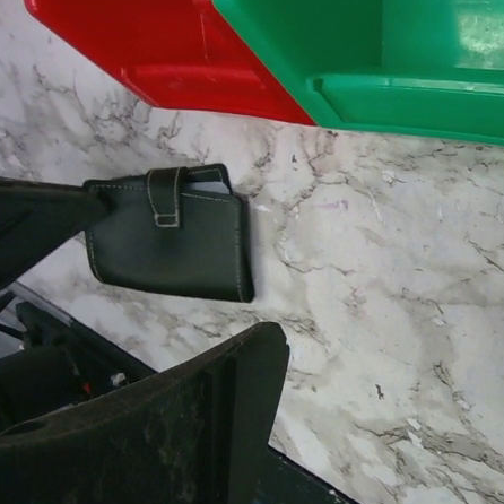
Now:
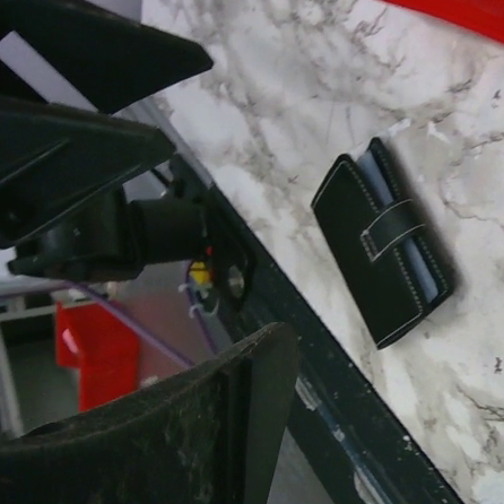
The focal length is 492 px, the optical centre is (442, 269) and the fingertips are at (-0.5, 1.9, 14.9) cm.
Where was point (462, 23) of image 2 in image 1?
[234, 110]
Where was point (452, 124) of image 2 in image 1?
[268, 195]
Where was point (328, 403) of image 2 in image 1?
[256, 494]
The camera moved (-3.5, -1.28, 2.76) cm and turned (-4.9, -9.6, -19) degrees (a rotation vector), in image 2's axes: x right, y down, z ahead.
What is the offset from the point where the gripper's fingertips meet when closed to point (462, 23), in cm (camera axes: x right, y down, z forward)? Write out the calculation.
Same point in image 1: (234, 110)
Lens distortion: small
With the camera's turn undone = (234, 110) rotated by (4.9, 9.6, 19) degrees = (386, 25)
Shift in x = 386 - 462 = -76 px
Pixels from centre = 386 - 442 = -56 px
Depth = (focal length · move right - pixels from centre · move ahead) / shift = (492 · (-3.5) - (-56) · 2.76) / (-76) = (-1722 - (-154.56)) / (-76) = -1567.44 / (-76) = 20.6 cm
Right of the camera ≈ 0.8 cm
Down from the camera ≈ -10.5 cm
From the fingertips = (right, down, depth) - fingertips = (0.8, -10.5, 20.6) - (-0.5, 1.9, 14.9) = (1.3, -12.4, 5.7) cm
If I closed now, would that point be between the fingertips? no
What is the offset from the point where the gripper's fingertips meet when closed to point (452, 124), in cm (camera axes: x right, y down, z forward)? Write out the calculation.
Same point in image 1: (268, 195)
Lens distortion: small
With the camera's turn undone = (268, 195) rotated by (4.9, 9.6, 19) degrees = (392, 117)
Shift in x = 392 - 452 = -60 px
Pixels from centre = 392 - 442 = -50 px
Depth = (focal length · move right - pixels from centre · move ahead) / shift = (492 · (-3.5) - (-50) · 2.76) / (-60) = (-1722 - (-138)) / (-60) = -1584 / (-60) = 26.4 cm
Right of the camera = (x - centre x) · depth / focal length = (452 - 442) · 26.4 / 492 = 0.5 cm
Down from the camera = (y - centre y) · depth / focal length = (124 - 269) · 26.4 / 492 = -7.8 cm
From the fingertips = (right, down, depth) - fingertips = (0.5, -7.8, 26.4) - (-0.5, 1.9, 14.9) = (1.0, -9.7, 11.5) cm
If I closed now, would that point be between the fingertips? no
